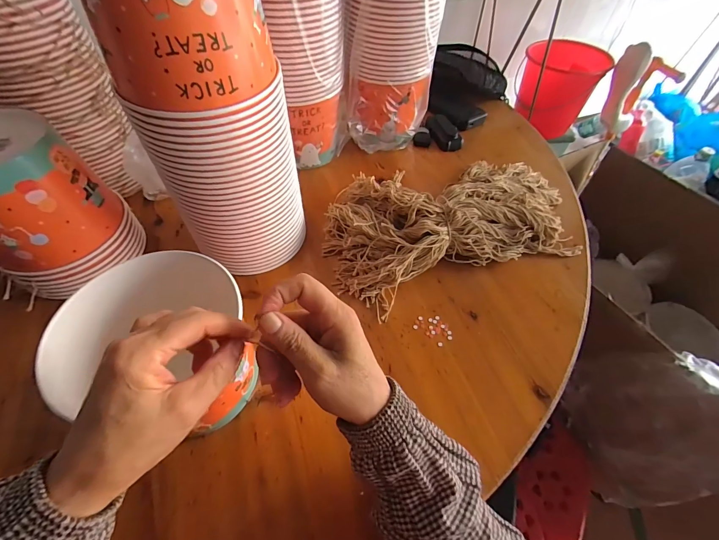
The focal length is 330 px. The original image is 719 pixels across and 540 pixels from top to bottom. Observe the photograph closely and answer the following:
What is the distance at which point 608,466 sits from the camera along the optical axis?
23.97 inches

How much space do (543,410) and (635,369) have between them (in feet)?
0.891

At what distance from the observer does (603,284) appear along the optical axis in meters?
0.847

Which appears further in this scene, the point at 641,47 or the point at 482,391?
the point at 641,47

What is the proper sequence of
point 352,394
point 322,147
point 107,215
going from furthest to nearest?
point 322,147 → point 107,215 → point 352,394

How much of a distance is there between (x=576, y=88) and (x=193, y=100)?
1474mm

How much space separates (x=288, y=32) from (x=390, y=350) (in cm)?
43.6

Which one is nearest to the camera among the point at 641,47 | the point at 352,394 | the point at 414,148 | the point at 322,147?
the point at 352,394

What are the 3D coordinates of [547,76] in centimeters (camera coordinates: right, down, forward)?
(75.4, -77.4, 133.2)

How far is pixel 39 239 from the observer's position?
0.390 metres

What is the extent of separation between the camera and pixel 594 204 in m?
1.237

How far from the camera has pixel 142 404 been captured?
7.24 inches

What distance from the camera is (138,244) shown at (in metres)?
0.503

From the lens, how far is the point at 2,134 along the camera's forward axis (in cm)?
37.5

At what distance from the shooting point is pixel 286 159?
0.450m

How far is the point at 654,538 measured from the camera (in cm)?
59.3

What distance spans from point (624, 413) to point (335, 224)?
571mm

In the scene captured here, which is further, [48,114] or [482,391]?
[48,114]

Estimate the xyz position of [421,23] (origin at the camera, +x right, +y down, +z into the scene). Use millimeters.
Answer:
(94, -372, 503)

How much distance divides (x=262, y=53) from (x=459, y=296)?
37.3cm

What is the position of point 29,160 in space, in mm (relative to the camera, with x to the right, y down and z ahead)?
(-352, -117, 355)

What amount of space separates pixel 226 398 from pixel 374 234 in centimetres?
28.2

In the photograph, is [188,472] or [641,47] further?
[641,47]
